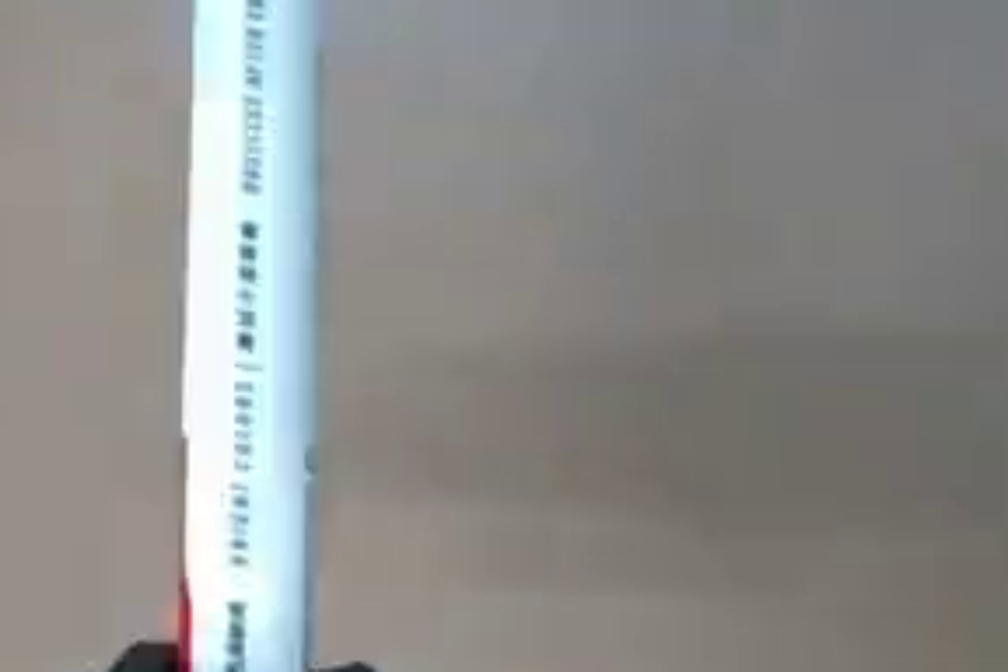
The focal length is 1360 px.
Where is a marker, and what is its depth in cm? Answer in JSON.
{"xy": [250, 222], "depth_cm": 14.2}
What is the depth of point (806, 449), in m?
0.271
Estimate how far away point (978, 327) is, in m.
0.273
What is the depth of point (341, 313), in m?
0.306
